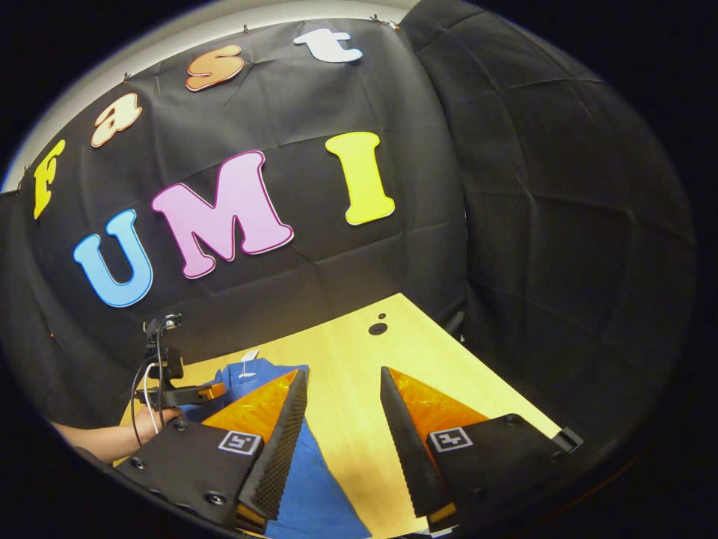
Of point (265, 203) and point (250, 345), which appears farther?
point (250, 345)

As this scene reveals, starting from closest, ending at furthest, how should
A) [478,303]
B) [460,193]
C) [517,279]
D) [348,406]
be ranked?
[348,406], [517,279], [460,193], [478,303]

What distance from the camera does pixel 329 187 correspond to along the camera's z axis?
63.4cm

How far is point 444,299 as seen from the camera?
92.7 centimetres

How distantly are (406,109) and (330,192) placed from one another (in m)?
0.442

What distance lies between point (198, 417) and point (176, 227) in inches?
22.29

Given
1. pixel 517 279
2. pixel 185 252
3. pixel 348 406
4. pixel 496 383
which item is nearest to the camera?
pixel 496 383

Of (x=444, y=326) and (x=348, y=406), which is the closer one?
(x=348, y=406)

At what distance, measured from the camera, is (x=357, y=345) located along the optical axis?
24.04 inches

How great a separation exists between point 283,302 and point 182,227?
1.301ft

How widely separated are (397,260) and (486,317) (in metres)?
0.482

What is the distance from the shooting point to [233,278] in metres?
0.620

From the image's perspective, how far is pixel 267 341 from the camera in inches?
28.46

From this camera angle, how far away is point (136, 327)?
53.1 cm

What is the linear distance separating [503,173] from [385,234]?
458 millimetres

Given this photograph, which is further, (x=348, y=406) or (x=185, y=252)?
(x=185, y=252)

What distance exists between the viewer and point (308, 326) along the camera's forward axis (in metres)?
0.757

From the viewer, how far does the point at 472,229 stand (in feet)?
2.685

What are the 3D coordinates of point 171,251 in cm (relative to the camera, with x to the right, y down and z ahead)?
(-53.0, -6.5, 52.8)

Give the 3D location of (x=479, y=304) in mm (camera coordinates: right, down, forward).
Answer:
(500, 156, 889)

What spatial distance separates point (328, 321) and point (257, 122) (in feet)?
2.412

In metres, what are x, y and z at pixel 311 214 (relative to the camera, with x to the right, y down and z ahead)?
(-0.130, -0.174, 0.641)

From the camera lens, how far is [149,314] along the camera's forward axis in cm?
54.5
